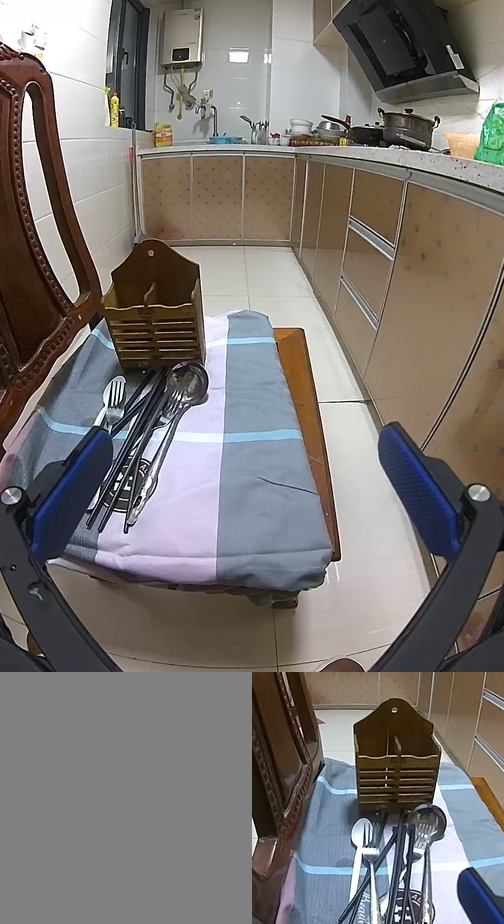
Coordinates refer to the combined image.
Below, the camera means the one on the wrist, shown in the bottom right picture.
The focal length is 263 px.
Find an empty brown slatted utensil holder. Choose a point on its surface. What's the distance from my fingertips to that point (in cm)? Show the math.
Where the fingertips would meet: pixel (349, 863), depth ≈ 13.1 cm
Empty brown slatted utensil holder: pixel (396, 766), depth ≈ 41.8 cm
Ahead = object depth - fingertip depth = 41.8 - 13.1 = 28.7 cm
Right of the fingertips ≈ 7.5 cm
Down from the fingertips ≈ -7.9 cm
Total distance = sqrt(ahead^2 + right^2 + down^2) = sqrt(28.7^2 + 7.5^2 + (-7.9)^2) = 30.7 cm
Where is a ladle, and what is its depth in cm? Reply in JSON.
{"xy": [429, 818], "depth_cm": 41.8}
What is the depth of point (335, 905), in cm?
32.9
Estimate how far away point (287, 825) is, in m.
0.336
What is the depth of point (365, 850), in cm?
39.9
